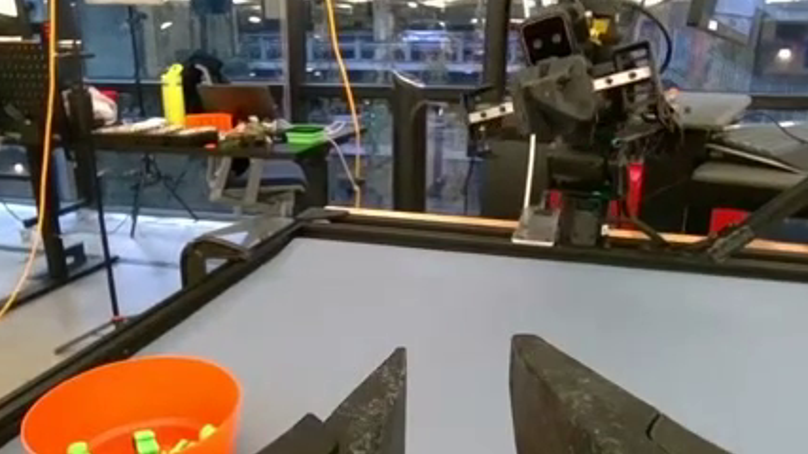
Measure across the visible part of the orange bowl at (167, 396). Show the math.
True size ≈ 12.0 cm
Opposite edges: (27, 415), (237, 422)
Size in pixels = √((237 - 27)² + (422 - 415)²) = 210 px
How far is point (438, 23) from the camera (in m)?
3.501
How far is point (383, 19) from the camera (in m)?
3.564
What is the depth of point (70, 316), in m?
2.805
